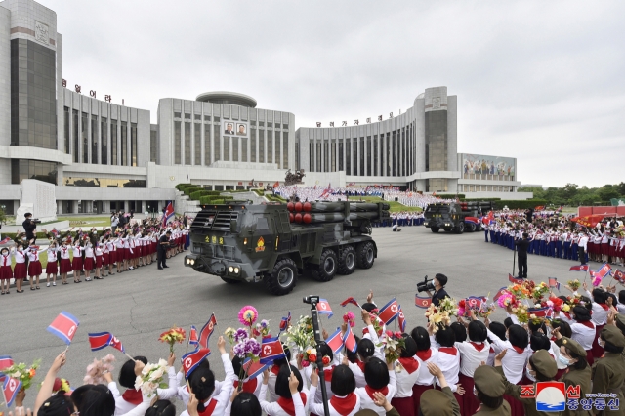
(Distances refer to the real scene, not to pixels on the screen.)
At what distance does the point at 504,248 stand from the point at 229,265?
1634 centimetres

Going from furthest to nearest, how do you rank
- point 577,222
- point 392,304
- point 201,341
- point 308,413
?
1. point 577,222
2. point 392,304
3. point 201,341
4. point 308,413

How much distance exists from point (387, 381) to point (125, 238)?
13322 mm

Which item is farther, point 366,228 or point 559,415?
point 366,228

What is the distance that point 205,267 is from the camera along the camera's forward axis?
9.57 metres

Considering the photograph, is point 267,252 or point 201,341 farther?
point 267,252

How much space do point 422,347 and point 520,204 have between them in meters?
58.5

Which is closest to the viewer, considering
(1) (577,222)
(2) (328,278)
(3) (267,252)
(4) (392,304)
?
(4) (392,304)

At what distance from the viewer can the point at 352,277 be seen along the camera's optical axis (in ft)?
39.1

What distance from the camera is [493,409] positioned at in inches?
115

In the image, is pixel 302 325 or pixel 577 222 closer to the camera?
pixel 302 325

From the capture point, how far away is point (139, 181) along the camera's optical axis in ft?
189

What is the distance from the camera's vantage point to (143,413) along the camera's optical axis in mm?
2926

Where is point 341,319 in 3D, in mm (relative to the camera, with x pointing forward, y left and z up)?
(7703, -669, -2596)

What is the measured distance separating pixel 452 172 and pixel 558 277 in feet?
204

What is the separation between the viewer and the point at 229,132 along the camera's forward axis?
225ft

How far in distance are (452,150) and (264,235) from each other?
68600 millimetres

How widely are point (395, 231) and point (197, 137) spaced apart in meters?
51.3

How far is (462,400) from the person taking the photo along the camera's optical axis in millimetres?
3967

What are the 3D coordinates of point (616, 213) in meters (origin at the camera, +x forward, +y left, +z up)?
(30.84, -28.28, -0.50)

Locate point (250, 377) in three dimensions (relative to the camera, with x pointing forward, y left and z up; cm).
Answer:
(319, 60, -163)

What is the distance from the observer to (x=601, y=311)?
514 cm

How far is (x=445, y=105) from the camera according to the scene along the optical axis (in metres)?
67.6
